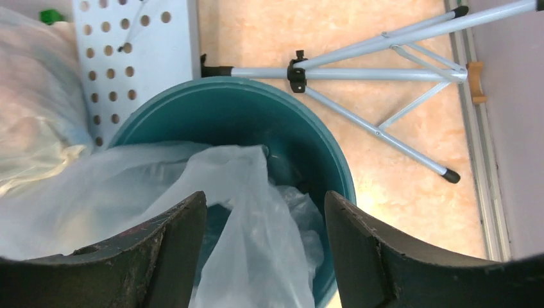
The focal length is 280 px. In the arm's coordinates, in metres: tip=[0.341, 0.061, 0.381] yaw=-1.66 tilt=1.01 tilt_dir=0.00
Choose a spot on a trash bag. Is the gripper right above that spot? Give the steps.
Trash bag: pixel (46, 139)
Going straight down, the gripper lands at: (280, 193)
Offset right in the image ≈ -0.360 m
Offset up in the image ≈ 0.075 m
Image right, in the arm's axes = (cos(yaw), sin(yaw)) = (cos(-1.66), sin(-1.66)) = (-0.089, -0.996)
Image up, in the arm's axes = (-sin(yaw), cos(yaw)) = (0.996, -0.089)
Move = offset right * image right + offset up * image up = -0.360 * (-0.089, -0.996) + 0.075 * (0.996, -0.089) = (0.107, 0.352) m
Target = tip + move = (0.341, 0.061) + (0.107, 0.352) = (0.448, 0.413) m
Distance to move = sqrt(0.107^2 + 0.352^2) = 0.368 m
Lined up (within 0.02 m)? 0.368 >= 0.02, so no
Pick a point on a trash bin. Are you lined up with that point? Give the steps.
Trash bin: pixel (216, 110)
Going straight down, the gripper lands at: (280, 193)
Offset right in the image ≈ -0.075 m
Offset up in the image ≈ 0.089 m
Image right, in the arm's axes = (cos(yaw), sin(yaw)) = (cos(-1.66), sin(-1.66)) = (-0.089, -0.996)
Image up, in the arm's axes = (-sin(yaw), cos(yaw)) = (0.996, -0.089)
Move = offset right * image right + offset up * image up = -0.075 * (-0.089, -0.996) + 0.089 * (0.996, -0.089) = (0.095, 0.067) m
Target = tip + move = (0.341, 0.061) + (0.095, 0.067) = (0.436, 0.128) m
Distance to move = sqrt(0.095^2 + 0.067^2) = 0.116 m
Lined up (within 0.02 m)? 0.116 >= 0.02, so no
